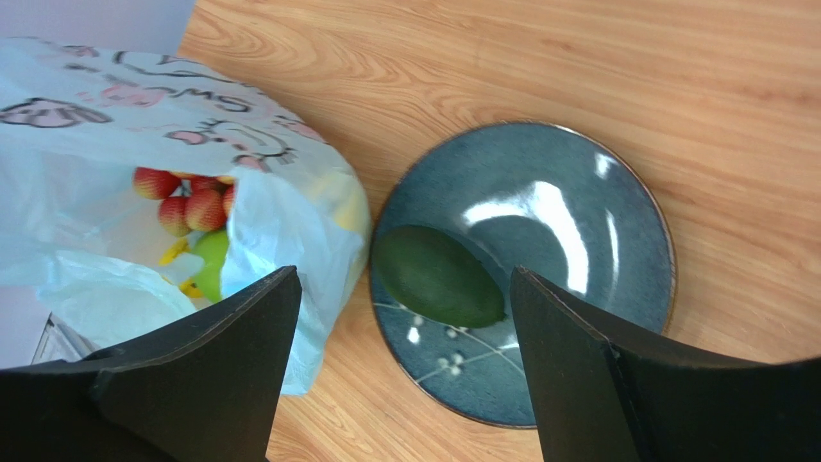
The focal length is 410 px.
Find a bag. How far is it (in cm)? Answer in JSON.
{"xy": [110, 111], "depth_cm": 25.3}
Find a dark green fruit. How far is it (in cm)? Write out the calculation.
Pixel: (431, 273)
Edges: (378, 239), (500, 320)
Span in the image = √((500 - 378)² + (320 - 239)²) = 146 px
Physical span ≈ 9.9 cm
Distance from the camera = focal length × physical span / span in the image = 410 × 9.9 / 146 = 27.8 cm
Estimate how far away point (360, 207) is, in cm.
30.0
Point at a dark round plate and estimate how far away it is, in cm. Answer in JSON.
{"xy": [520, 187], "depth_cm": 30.2}
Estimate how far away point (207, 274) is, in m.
0.352
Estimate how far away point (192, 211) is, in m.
0.356
